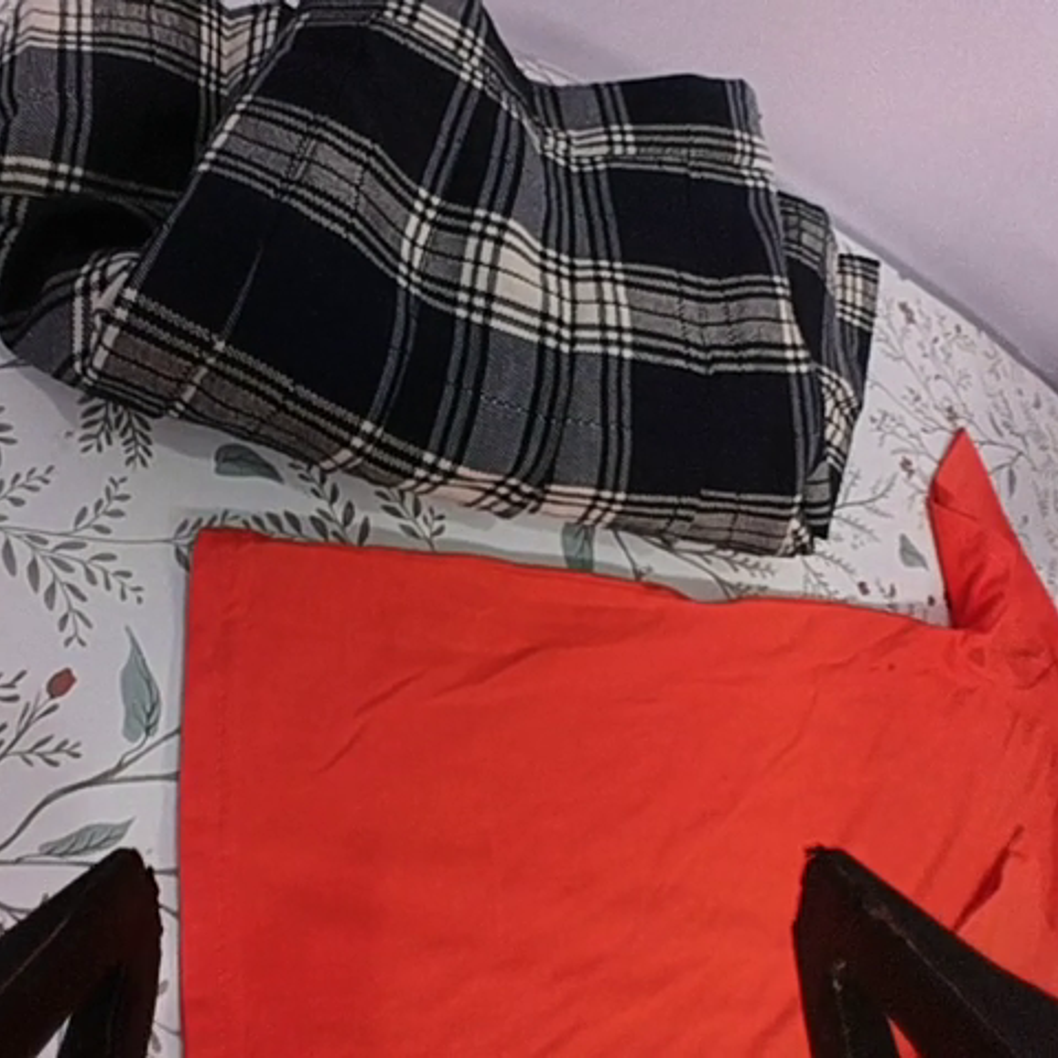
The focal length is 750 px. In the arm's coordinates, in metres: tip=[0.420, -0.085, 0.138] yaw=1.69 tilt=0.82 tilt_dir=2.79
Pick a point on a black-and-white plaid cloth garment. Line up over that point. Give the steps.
Black-and-white plaid cloth garment: pixel (316, 232)
Going straight down, the gripper lands at: (283, 799)
Gap right in the image ~ -0.013 m (measured parallel to the ground, though from here the point appears right of the landing spot)
Gap up in the image ~ 0.152 m
Image right, in the arm's axes = (cos(yaw), sin(yaw)) = (cos(1.69), sin(1.69)) = (-0.119, 0.993)
Image up, in the arm's axes = (-sin(yaw), cos(yaw)) = (-0.993, -0.119)
Move = gap right * image right + gap up * image up = -0.013 * (-0.119, 0.993) + 0.152 * (-0.993, -0.119) = (-0.149, -0.031) m
Target = tip + move = (0.420, -0.085) + (-0.149, -0.031) = (0.271, -0.116) m
Distance to move = sqrt((-0.149)**2 + (-0.031)**2) = 0.152 m
Lined up before the move (within 0.02 m)? 0.152 >= 0.02, so no
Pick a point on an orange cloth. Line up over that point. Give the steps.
Orange cloth: pixel (508, 805)
Going straight down, the gripper lands at: (283, 799)
Gap right in the image ~ 0.075 m
Gap up in the image ~ -0.004 m
Image right, in the arm's axes = (cos(yaw), sin(yaw)) = (cos(1.69), sin(1.69)) = (-0.119, 0.993)
Image up, in the arm's axes = (-sin(yaw), cos(yaw)) = (-0.993, -0.119)
Move = gap right * image right + gap up * image up = 0.075 * (-0.119, 0.993) + (-0.004) * (-0.993, -0.119) = (-0.005, 0.075) m
Target = tip + move = (0.420, -0.085) + (-0.005, 0.075) = (0.415, -0.010) m
Distance to move = sqrt((-0.005)**2 + 0.075**2) = 0.075 m
Lined up before the move (within 0.02 m)? 0.075 >= 0.02, so no
